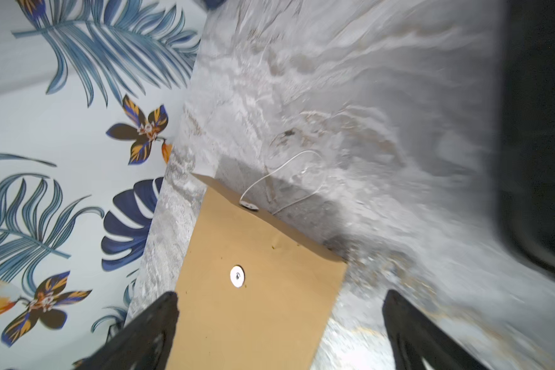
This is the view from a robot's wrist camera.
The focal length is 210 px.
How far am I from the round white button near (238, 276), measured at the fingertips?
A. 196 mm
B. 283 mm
A
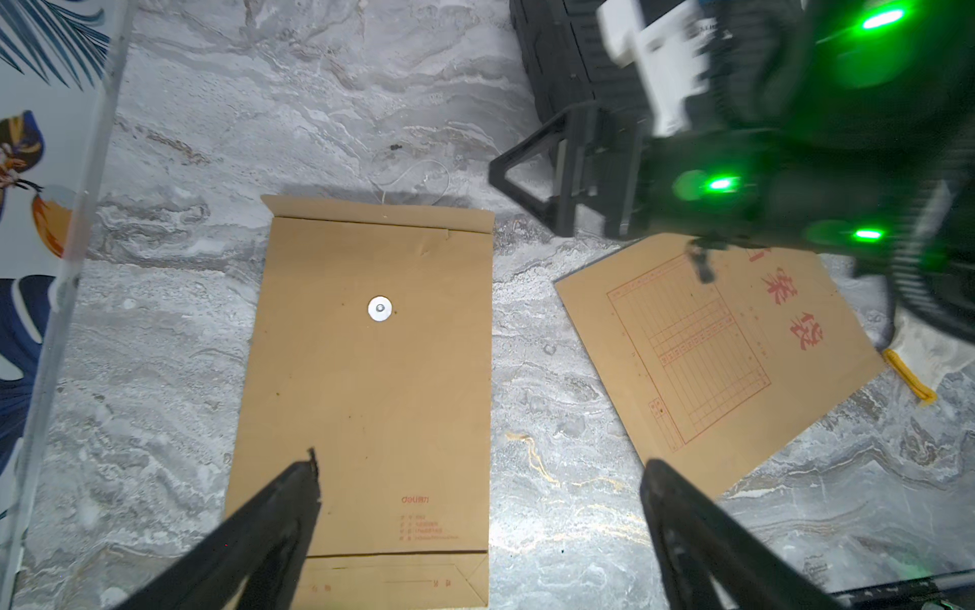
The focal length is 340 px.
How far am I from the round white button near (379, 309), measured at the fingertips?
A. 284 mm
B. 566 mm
A
